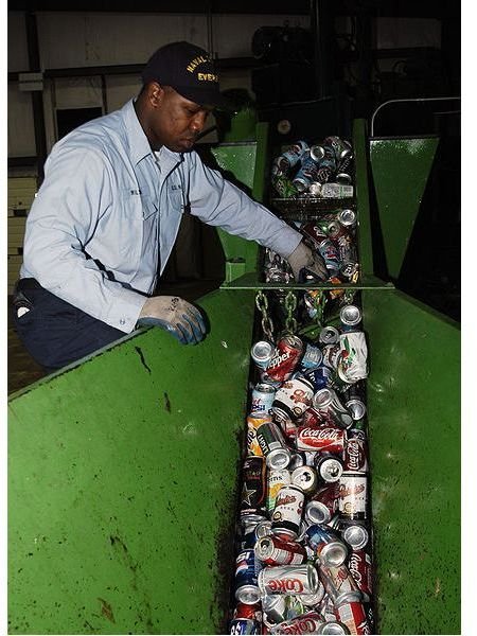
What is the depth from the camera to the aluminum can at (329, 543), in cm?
217.4
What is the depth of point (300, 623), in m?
2.037
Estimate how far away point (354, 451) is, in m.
2.400
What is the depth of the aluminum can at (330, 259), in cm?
342.6
